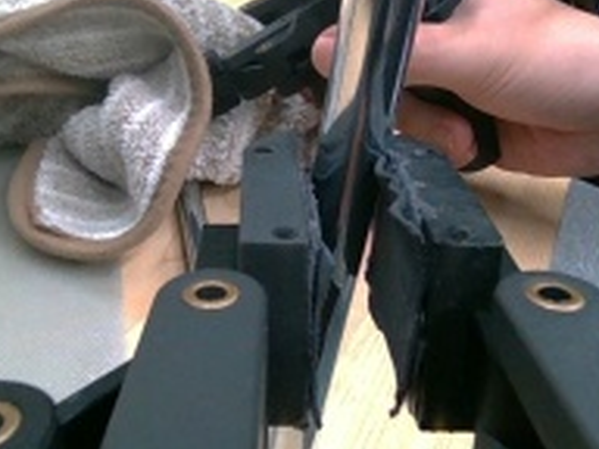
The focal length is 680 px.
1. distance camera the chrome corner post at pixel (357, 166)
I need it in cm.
10.0cm
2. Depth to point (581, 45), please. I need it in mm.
244mm
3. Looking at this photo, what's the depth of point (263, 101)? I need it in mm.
294mm
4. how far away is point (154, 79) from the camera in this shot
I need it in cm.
26.1cm
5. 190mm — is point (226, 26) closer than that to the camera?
no
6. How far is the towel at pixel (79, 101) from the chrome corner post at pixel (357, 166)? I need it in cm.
20.2cm
